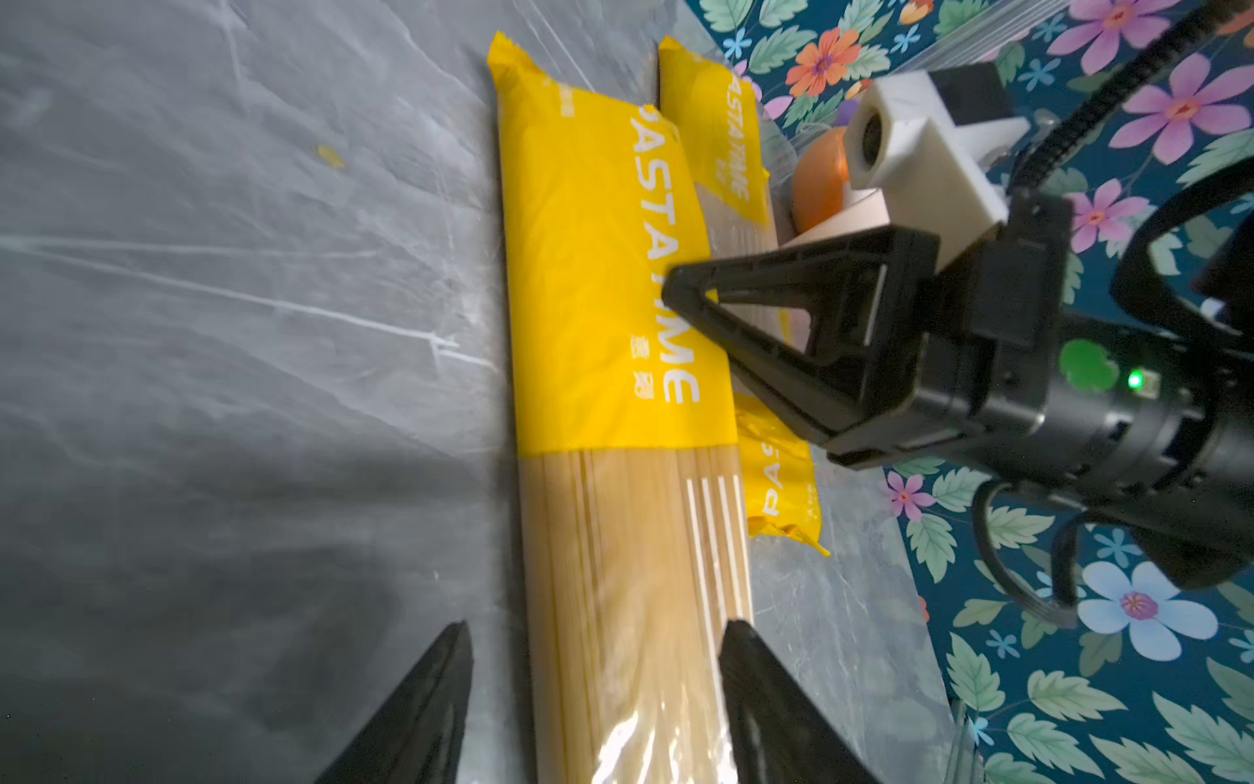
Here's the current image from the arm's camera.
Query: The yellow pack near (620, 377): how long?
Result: ~13.5 centimetres
